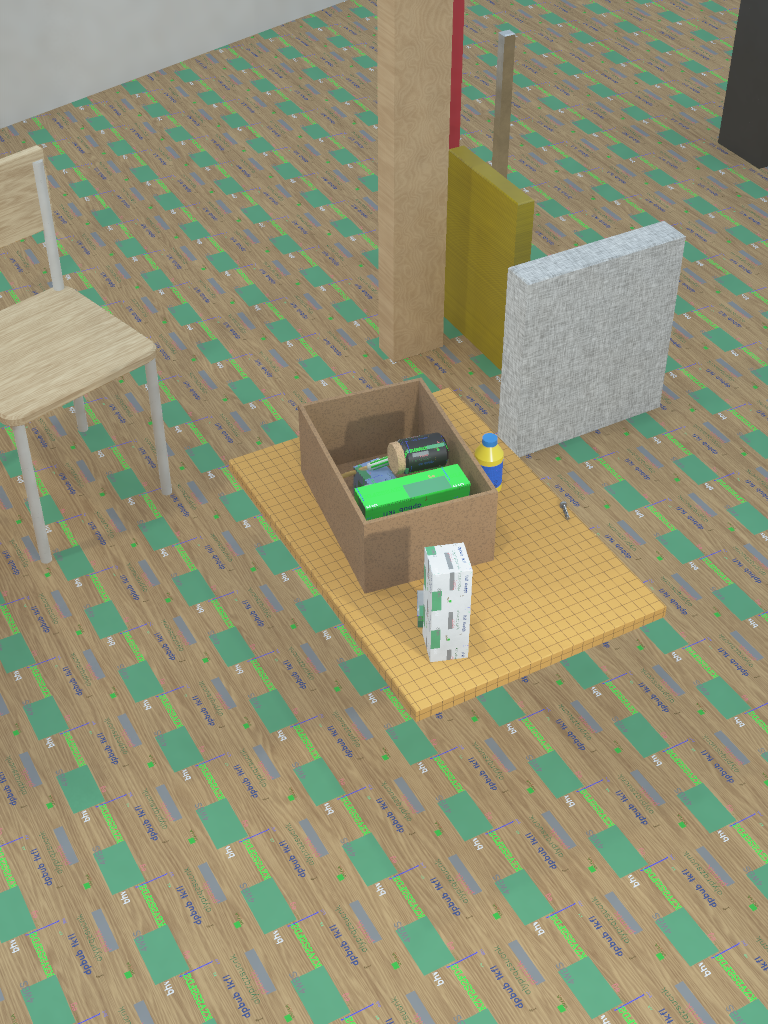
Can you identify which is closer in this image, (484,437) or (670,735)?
(484,437)

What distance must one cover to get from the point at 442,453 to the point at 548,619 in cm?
38.1

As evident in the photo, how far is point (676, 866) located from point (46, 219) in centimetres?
214.1

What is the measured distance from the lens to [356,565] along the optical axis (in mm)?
2694

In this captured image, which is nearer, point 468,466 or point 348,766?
point 468,466

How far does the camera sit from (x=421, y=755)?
317.3 centimetres

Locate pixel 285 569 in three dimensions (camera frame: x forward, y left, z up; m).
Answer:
(3.623, 0.246, -0.143)

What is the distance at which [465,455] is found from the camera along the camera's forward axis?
2.74 metres

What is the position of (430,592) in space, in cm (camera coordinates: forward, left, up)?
(246.0, -7.9, -13.6)

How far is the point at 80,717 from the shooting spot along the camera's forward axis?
325.7 centimetres

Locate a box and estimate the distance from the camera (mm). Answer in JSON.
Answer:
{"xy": [447, 601], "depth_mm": 2462}

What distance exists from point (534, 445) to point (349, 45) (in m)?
2.77

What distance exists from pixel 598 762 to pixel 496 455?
768mm

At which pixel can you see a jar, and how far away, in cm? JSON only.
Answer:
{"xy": [418, 453], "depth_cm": 274.5}

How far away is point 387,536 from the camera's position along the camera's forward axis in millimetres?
2613

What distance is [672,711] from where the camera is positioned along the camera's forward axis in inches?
128.66

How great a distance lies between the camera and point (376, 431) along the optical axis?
9.669 ft

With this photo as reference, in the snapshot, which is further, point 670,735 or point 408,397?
point 670,735

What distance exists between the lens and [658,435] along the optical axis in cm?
403.2
